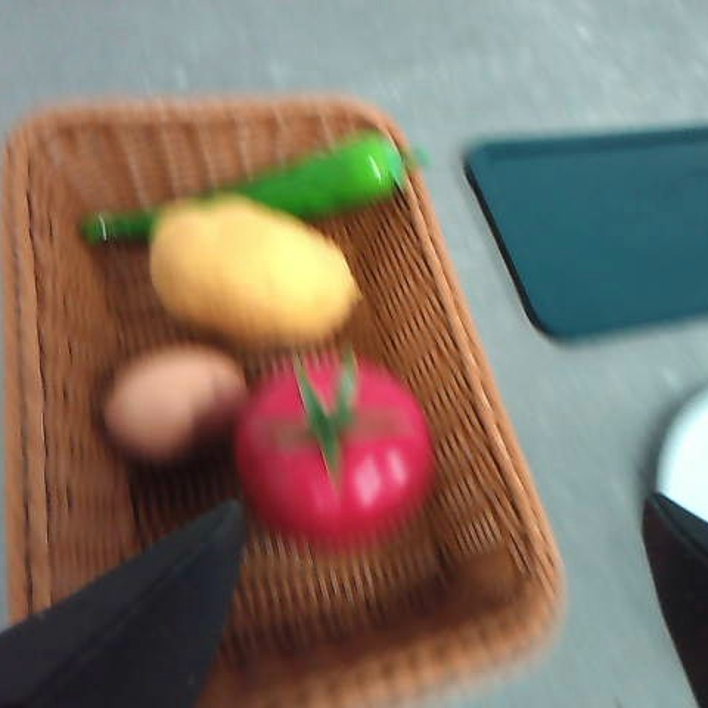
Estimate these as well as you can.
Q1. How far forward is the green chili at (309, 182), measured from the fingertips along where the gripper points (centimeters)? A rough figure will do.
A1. Roughly 26cm

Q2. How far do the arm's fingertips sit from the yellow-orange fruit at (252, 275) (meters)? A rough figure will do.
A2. Roughly 0.22m

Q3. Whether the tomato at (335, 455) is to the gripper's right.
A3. No

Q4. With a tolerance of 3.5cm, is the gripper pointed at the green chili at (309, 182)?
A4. No

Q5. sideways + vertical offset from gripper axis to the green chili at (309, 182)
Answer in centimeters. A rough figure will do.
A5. Left: 7cm, up: 3cm

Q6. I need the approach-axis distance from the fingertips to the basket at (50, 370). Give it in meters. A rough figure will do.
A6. Roughly 0.15m

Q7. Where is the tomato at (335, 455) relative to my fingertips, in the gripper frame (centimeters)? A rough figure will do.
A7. Left: 4cm, down: 6cm, forward: 13cm

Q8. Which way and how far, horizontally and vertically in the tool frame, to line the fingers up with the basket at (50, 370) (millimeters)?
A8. Left: 163mm, down: 32mm

